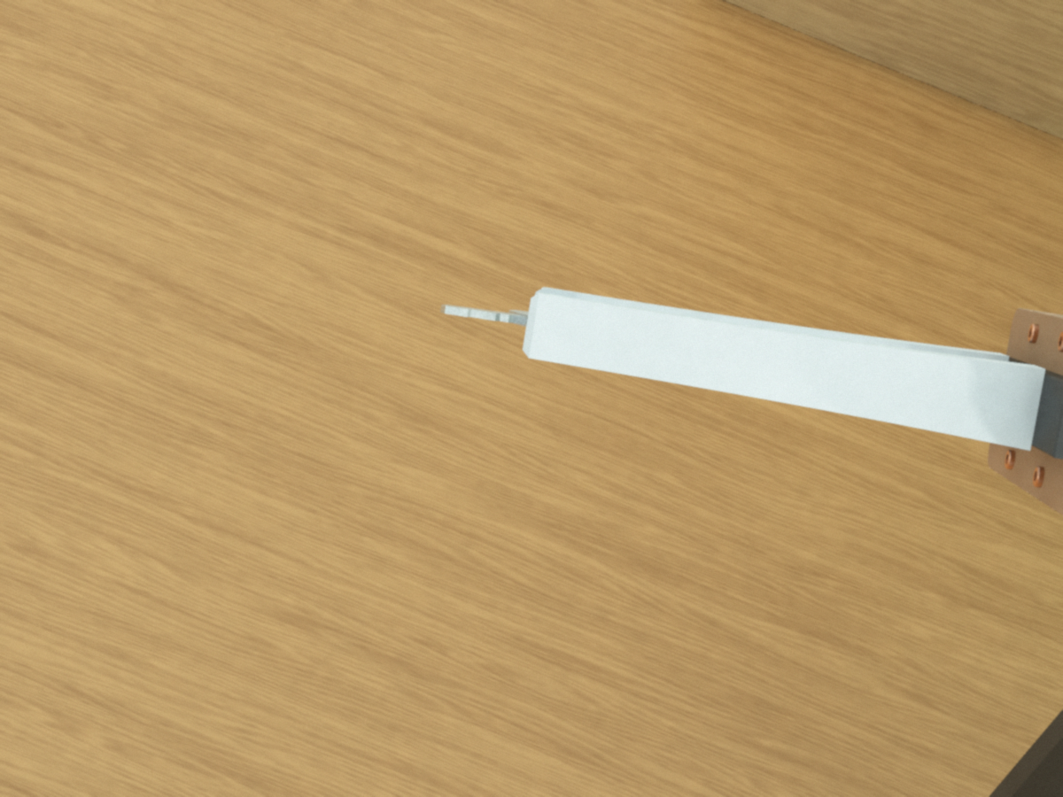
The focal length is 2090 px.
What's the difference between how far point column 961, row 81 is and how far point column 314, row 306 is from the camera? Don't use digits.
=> forty-eight centimetres
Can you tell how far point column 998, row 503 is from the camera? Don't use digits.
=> two hundred seven centimetres
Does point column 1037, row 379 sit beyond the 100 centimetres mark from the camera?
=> no
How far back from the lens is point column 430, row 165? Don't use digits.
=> two hundred seventeen centimetres
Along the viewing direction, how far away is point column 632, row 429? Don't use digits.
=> two hundred centimetres
